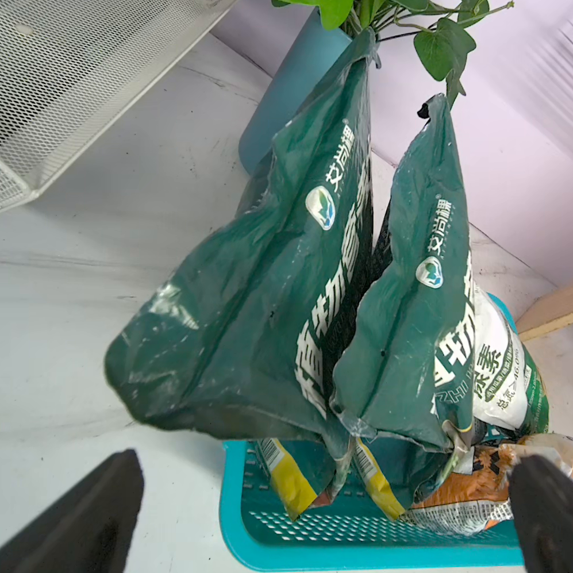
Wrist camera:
**Question:** Should the hand be moved left or right to match up with the dark green fertilizer bag at (220,360)? Reply in plain English.
**Answer:** left

**Question:** How far ahead of the fingertips is the dark green fertilizer bag at (220,360), measured along the gripper's pointing direction? Reply in plain English.
**Answer:** 25 millimetres more.

